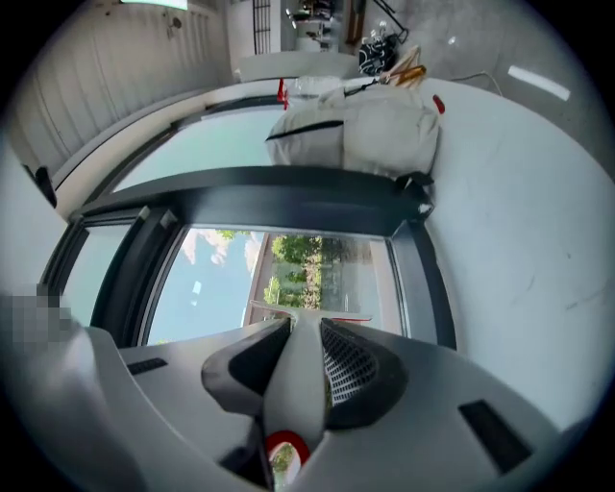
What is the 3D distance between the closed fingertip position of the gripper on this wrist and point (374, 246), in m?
0.331

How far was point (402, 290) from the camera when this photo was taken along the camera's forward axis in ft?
0.903

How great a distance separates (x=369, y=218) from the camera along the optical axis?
292 mm

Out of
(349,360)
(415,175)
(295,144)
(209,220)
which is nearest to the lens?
(349,360)

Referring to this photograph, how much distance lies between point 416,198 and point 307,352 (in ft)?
1.071

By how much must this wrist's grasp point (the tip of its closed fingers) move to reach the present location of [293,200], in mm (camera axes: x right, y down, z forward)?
(-19, -143, 160)

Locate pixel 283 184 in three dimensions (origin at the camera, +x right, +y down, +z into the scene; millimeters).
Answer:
(-41, -112, 243)

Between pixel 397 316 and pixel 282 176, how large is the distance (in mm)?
373

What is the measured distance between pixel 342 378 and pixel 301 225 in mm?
293

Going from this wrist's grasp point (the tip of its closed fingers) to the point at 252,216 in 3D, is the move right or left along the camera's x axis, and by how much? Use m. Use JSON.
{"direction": "left", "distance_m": 0.118}

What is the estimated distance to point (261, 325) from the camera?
9.1cm

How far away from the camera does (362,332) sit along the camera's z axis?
0.076 m

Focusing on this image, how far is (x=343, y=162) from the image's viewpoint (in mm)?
291

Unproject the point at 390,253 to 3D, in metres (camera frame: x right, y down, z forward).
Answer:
(0.207, 0.014, 0.331)

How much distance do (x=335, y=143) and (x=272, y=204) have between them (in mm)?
184

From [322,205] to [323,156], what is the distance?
0.119 metres

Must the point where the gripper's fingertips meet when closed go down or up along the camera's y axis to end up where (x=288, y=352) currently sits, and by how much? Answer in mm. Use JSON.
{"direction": "down", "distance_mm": 21}

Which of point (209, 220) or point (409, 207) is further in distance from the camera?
point (209, 220)

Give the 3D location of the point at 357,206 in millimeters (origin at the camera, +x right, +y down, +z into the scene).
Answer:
(99, -81, 267)

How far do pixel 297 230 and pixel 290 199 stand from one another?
0.095 metres

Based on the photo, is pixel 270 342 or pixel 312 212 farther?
pixel 312 212

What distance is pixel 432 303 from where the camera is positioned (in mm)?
186

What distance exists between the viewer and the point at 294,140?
0.271 m

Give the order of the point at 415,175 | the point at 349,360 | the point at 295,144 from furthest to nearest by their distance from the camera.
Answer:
the point at 295,144 > the point at 415,175 > the point at 349,360

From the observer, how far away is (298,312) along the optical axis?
12.7 centimetres

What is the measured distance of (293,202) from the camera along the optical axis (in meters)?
0.270
